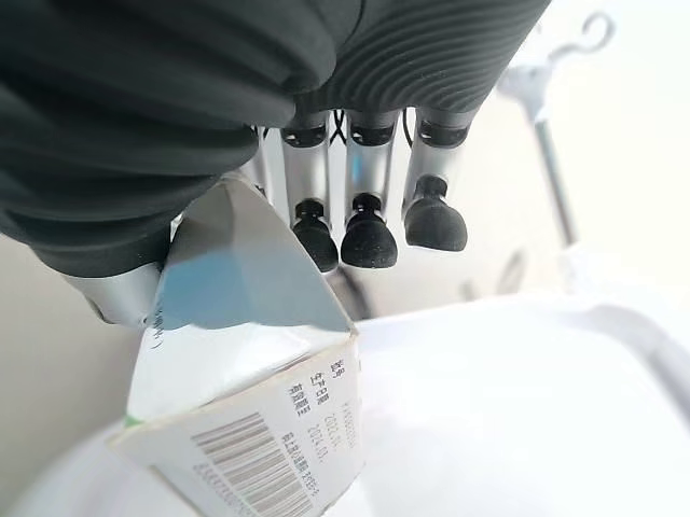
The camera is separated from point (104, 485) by 34.9 cm.
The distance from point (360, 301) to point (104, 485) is 40.9 cm.
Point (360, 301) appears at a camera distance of 59.2 cm.
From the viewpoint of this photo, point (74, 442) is 52.6 cm away.
